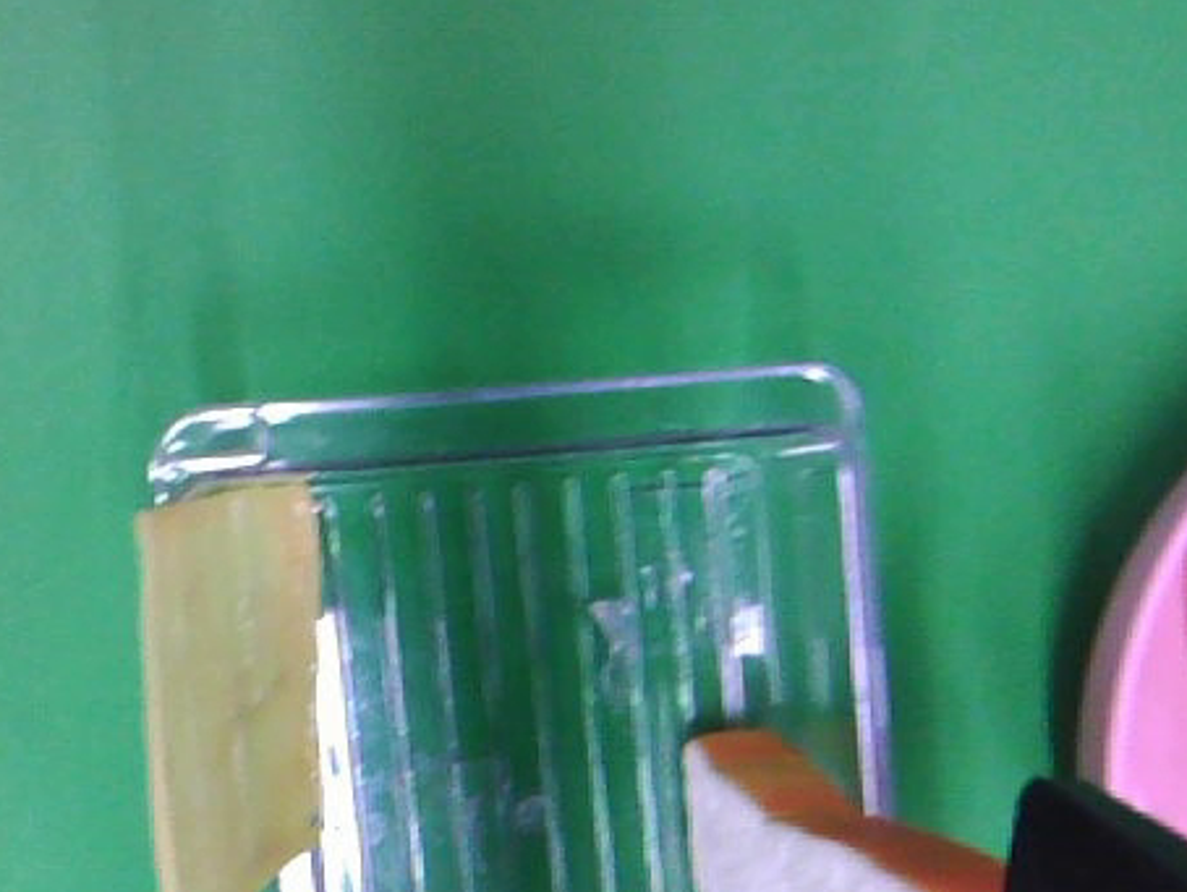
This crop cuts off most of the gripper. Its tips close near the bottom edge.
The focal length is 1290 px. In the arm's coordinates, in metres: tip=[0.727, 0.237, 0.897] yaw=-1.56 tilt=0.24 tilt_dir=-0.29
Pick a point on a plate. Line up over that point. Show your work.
Plate: at (1159, 741)
Going straight down, the gripper lands at: (416, 580)
Gap right in the picture ≈ 0.160 m
Gap up in the picture ≈ -0.032 m
Picture right, in the arm's axes = (cos(yaw), sin(yaw)) = (cos(-1.56), sin(-1.56)) = (0.011, -1.000)
Picture up, in the arm's axes = (-sin(yaw), cos(yaw)) = (1.000, 0.011)
Move = gap right × picture right + gap up × picture up = 0.160 × (0.011, -1.000) + (-0.032) × (1.000, 0.011) = (-0.030, -0.160) m
Goal = tip + move = (0.727, 0.237) + (-0.030, -0.160) = (0.697, 0.077) m
Distance to move = √((-0.030)² + (-0.160)²) = 0.163 m
Lined up before moving (within 0.02 m)? 0.163 ≥ 0.02, so no
